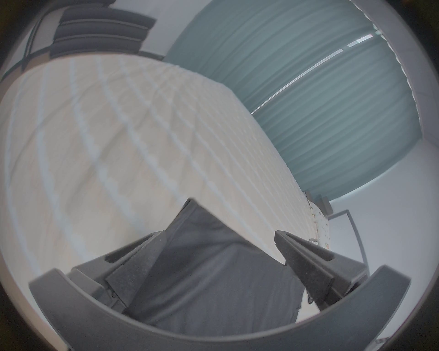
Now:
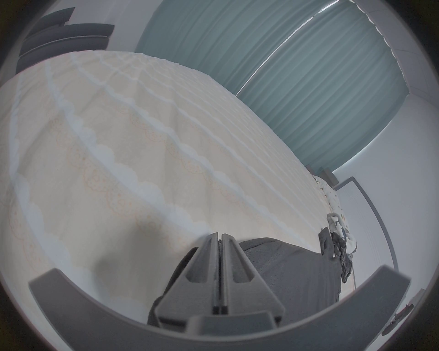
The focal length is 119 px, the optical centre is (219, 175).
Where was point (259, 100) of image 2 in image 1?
[273, 121]
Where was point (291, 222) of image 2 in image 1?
[257, 228]
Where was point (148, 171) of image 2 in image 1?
[174, 174]
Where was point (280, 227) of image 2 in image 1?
[245, 227]
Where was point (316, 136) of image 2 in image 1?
[320, 164]
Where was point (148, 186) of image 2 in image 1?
[173, 182]
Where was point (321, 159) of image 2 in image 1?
[321, 187]
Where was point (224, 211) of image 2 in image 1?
[207, 204]
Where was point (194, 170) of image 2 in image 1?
[197, 178]
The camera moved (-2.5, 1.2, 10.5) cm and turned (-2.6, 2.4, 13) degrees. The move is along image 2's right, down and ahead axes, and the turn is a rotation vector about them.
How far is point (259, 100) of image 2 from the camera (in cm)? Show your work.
Match in image 1: (273, 121)
Lens distortion: too large to triangulate
Estimated depth ≈ 113.3 cm
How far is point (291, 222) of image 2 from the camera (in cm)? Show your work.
Match in image 1: (257, 228)
Lens distortion: too large to triangulate
Estimated depth ≈ 21.2 cm
